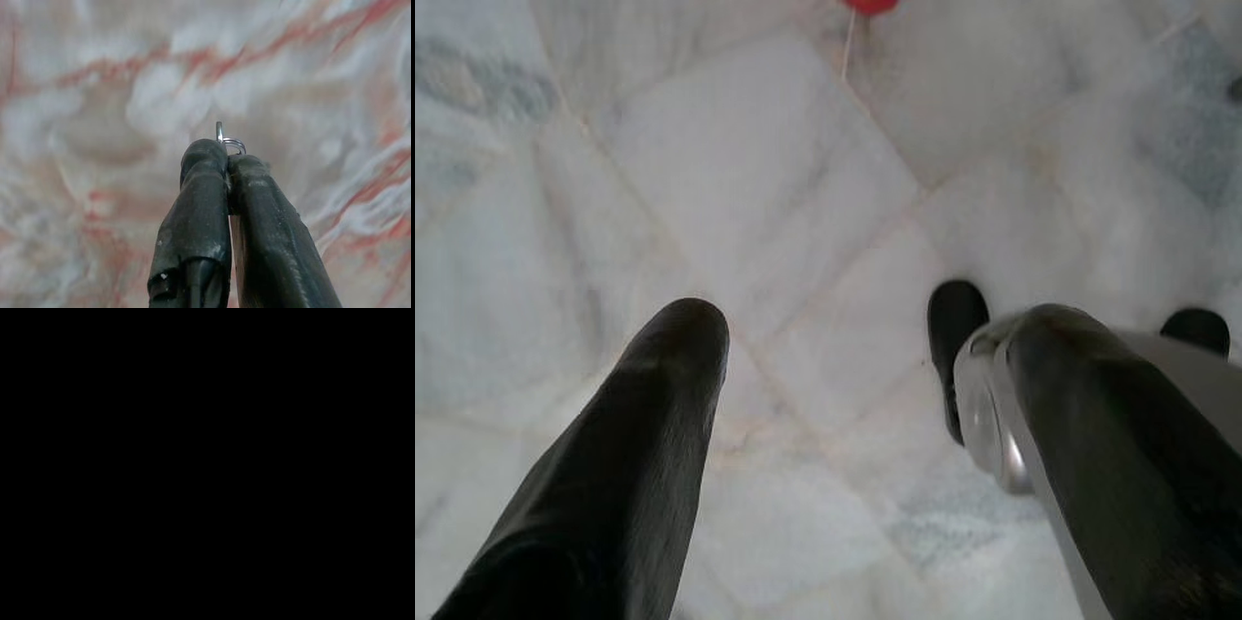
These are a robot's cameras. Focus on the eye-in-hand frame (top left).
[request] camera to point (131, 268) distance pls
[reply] That's 29.7 centimeters.
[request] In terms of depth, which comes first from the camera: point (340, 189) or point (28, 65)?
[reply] point (28, 65)
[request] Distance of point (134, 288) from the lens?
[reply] Point (134, 288) sits about 31.8 centimeters away.
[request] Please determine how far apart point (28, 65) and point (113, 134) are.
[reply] ~7.1 centimeters
